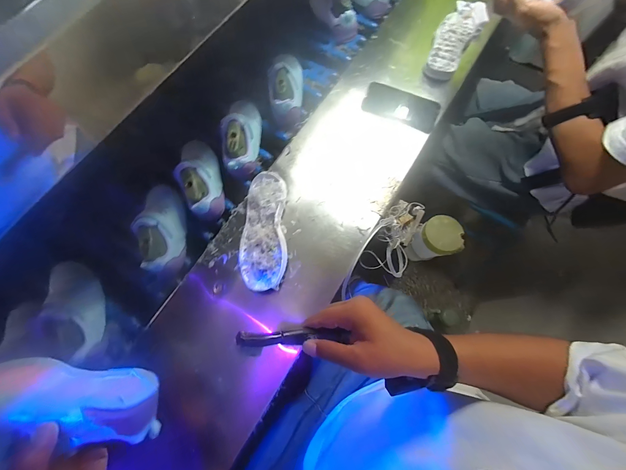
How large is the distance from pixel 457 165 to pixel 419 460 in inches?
24.63

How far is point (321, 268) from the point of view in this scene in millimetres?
490

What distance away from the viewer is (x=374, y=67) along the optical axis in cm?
62.1

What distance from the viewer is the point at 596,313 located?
666mm

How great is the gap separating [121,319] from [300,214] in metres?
0.384

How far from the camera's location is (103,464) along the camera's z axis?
1.034ft

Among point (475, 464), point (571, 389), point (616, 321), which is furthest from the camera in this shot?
point (616, 321)

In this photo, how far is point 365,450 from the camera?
1.229 feet

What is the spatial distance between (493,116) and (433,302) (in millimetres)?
717

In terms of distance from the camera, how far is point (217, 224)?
557mm

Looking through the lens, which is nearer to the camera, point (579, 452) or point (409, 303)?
point (579, 452)

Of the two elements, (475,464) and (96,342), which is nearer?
(475,464)

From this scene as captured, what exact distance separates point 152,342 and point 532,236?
2.946ft

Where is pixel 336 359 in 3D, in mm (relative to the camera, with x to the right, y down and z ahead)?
(24, 131, 288)

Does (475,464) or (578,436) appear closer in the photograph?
(578,436)

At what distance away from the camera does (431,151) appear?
74.3 cm

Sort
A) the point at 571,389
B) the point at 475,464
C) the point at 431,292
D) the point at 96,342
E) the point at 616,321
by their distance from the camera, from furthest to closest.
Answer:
the point at 431,292 → the point at 616,321 → the point at 96,342 → the point at 571,389 → the point at 475,464

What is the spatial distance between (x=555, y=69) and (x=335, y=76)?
1.367 feet

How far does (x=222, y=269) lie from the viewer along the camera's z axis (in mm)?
492

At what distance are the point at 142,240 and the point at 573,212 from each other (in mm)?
880

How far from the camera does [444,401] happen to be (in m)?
0.351

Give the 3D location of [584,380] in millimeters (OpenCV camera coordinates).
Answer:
(286, 153, 287)

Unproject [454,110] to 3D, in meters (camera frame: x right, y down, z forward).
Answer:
(0.427, -0.375, 0.822)
